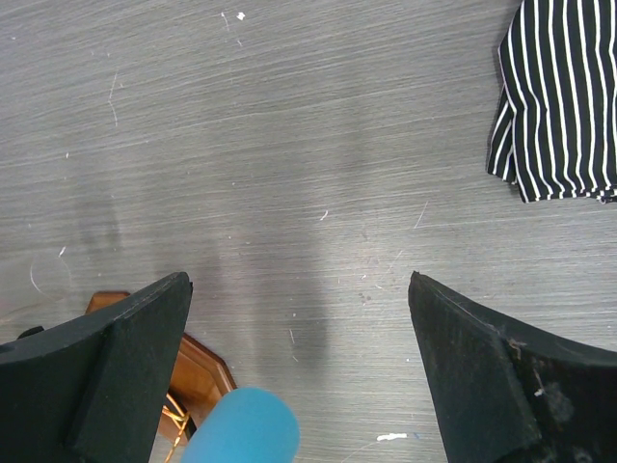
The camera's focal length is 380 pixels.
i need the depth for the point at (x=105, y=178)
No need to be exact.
17 in
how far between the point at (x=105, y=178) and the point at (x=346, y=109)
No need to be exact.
11 in
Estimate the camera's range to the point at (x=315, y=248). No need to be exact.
15 in
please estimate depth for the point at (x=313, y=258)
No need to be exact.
15 in
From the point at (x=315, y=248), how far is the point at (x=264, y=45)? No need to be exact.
8 in
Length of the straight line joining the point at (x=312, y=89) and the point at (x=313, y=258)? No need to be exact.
7 in
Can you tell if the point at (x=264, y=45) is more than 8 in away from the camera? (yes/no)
yes
